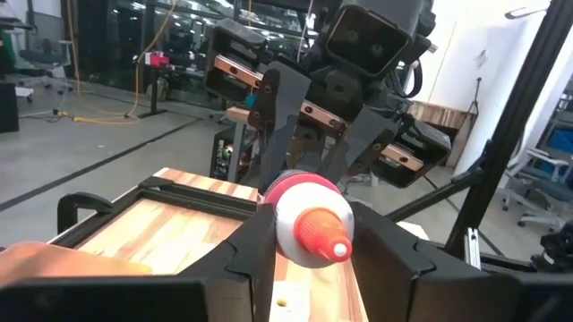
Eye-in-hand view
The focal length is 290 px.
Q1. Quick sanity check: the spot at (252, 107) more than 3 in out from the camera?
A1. yes

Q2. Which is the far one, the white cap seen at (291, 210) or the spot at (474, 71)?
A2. spot at (474, 71)

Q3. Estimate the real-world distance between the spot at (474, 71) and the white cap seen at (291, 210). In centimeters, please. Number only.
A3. 500.9

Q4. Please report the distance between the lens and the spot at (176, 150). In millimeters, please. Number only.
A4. 3309

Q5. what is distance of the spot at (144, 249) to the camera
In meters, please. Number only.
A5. 0.516

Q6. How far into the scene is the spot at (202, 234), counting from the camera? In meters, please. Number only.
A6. 0.590

